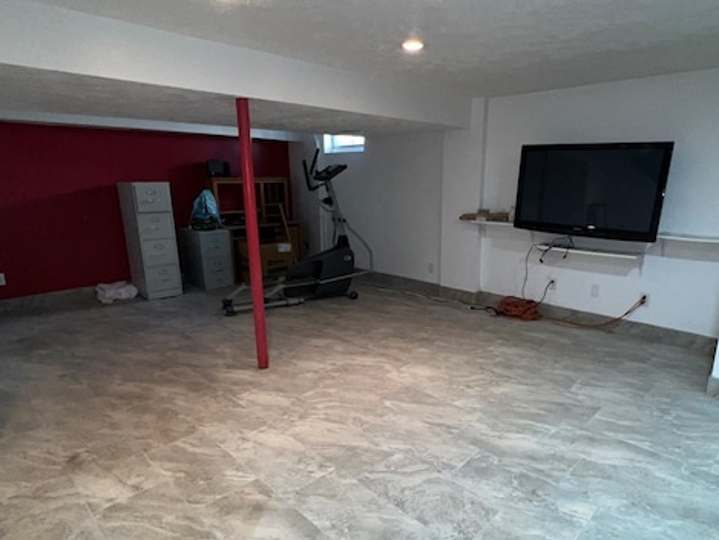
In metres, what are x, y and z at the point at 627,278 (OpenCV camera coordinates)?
(2.44, 0.08, 3.75)

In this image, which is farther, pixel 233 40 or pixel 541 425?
pixel 233 40

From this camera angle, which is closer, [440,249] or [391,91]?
[391,91]

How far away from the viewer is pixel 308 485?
198cm

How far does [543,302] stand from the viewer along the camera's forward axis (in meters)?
4.37

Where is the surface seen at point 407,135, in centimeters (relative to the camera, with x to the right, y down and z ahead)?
(61, -162, 542)

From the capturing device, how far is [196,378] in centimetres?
320

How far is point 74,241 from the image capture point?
5.43 meters

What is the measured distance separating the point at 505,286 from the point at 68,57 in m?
4.02

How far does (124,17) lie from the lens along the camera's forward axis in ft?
8.13

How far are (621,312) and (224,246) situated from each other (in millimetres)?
4750

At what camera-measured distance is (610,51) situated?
2.74 meters

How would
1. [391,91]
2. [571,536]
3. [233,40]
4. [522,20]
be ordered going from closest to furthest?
1. [571,536]
2. [522,20]
3. [233,40]
4. [391,91]

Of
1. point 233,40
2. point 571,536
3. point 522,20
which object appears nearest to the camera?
point 571,536

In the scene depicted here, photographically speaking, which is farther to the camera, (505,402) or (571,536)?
(505,402)

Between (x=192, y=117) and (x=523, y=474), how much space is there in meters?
3.91

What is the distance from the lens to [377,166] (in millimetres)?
5920

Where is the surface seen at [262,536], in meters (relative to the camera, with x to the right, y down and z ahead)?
(-0.37, 1.05, 1.70)

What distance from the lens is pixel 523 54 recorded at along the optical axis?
9.38 feet

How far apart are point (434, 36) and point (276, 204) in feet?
14.9

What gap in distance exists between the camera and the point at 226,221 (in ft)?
21.2

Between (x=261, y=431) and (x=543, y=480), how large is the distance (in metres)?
1.50

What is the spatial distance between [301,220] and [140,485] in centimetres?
546
